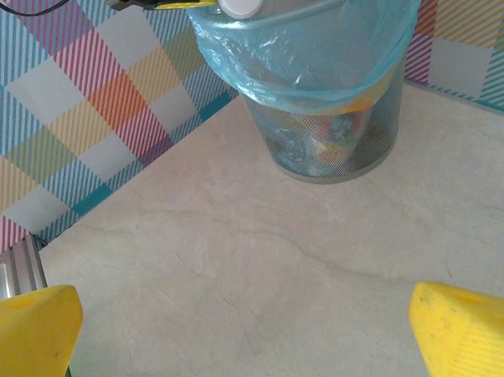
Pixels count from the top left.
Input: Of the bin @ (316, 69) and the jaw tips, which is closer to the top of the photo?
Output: the bin @ (316, 69)
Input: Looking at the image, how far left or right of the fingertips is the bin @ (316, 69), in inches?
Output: right: 2.8
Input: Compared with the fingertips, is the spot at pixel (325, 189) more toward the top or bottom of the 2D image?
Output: top
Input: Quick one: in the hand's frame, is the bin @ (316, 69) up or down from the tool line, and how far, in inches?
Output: up: 1.0
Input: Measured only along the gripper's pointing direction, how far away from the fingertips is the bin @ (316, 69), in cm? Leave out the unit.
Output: 26.4
